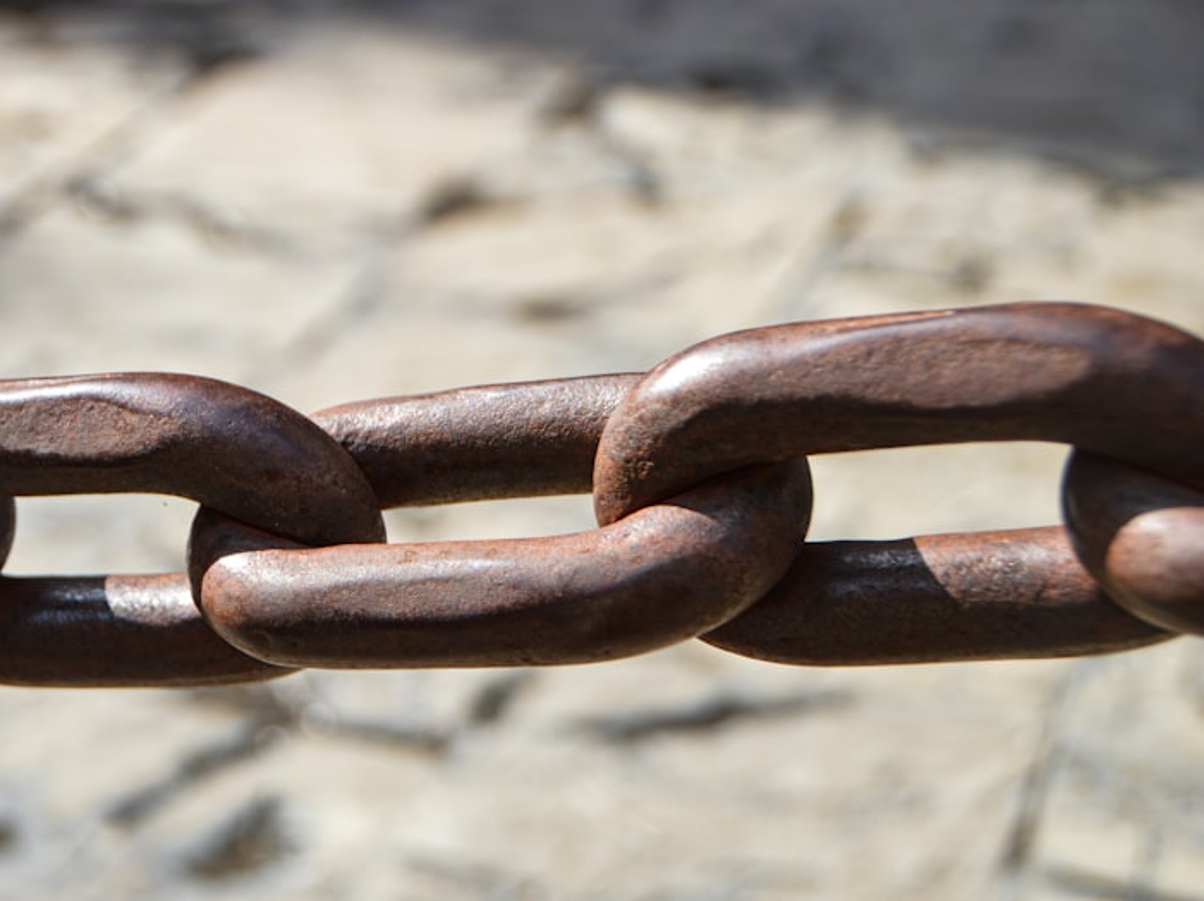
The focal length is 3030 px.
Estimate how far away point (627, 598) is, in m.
0.302
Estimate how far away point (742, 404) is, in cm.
30.0
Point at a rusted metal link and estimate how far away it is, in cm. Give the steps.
Location: (500, 577)
Opposite edges: (191, 572), (804, 520)
Apparent span = sqrt((804 - 191)^2 + (572 - 520)^2) = 615 px
Real span ≈ 6.2 cm
Depth = focal length * real span / apparent span = 3030 * 6.2 / 615 = 30.5 cm
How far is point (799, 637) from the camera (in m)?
0.306
